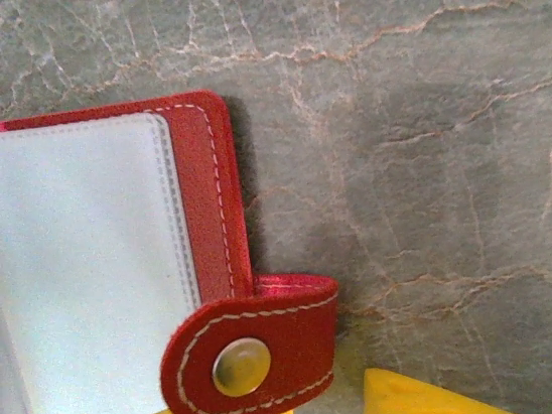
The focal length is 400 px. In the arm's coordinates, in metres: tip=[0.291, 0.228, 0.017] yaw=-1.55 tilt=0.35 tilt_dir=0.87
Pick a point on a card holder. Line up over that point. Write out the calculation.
Card holder: pixel (124, 231)
Going straight down, the gripper lands at: (330, 382)
Gap right in the picture ≈ -0.045 m
Gap up in the picture ≈ 0.037 m
Picture right, in the arm's axes = (cos(yaw), sin(yaw)) = (cos(-1.55), sin(-1.55)) = (0.021, -1.000)
Picture up, in the arm's axes = (-sin(yaw), cos(yaw)) = (1.000, 0.021)
Move = gap right × picture right + gap up × picture up = -0.045 × (0.021, -1.000) + 0.037 × (1.000, 0.021) = (0.036, 0.046) m
Target = tip + move = (0.291, 0.228) + (0.036, 0.046) = (0.327, 0.274) m
Length of the move = √(0.036² + 0.046²) = 0.058 m
Lined up to begin with (within 0.02 m)? 0.058 ≥ 0.02, so no
